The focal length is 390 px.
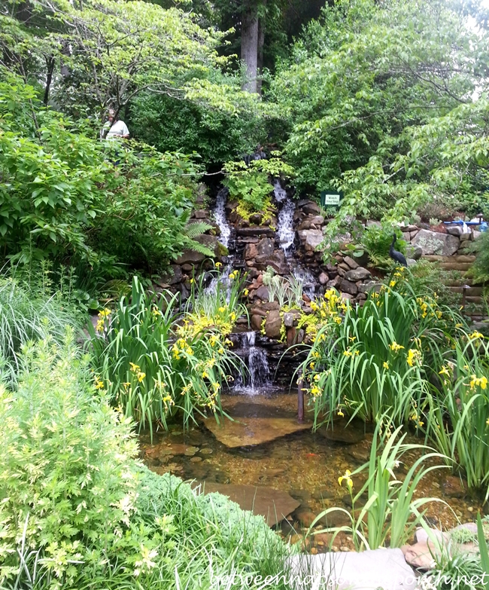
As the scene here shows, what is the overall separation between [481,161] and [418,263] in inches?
94.6

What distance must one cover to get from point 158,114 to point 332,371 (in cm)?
609

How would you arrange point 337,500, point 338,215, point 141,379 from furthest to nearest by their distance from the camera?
point 338,215 > point 141,379 > point 337,500

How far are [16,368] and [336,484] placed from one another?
2120mm

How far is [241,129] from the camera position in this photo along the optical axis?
7.46 m

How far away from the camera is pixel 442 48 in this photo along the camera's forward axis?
3.06 meters

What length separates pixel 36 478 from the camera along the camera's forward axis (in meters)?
1.03

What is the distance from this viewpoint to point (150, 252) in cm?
465

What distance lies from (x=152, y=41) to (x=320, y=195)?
3.64 meters

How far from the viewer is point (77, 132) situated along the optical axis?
238 inches

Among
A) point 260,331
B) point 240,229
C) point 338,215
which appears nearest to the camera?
point 338,215

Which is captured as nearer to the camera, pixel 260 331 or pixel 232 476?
pixel 232 476

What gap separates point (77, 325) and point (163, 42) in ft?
13.8

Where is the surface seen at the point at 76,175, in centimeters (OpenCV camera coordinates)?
(-146, -104, 341)

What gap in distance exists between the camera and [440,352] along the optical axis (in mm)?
3191

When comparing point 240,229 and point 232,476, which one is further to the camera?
point 240,229

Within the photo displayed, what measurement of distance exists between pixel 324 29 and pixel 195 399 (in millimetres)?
9551

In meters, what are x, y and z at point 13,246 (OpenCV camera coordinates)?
(-2.09, -0.44, 3.55)

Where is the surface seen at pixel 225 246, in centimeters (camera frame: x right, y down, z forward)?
(-31, -77, 629)

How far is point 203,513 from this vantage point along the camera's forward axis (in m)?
1.49

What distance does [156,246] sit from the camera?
4.41m

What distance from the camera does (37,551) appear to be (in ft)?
3.34

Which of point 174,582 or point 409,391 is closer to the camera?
point 174,582
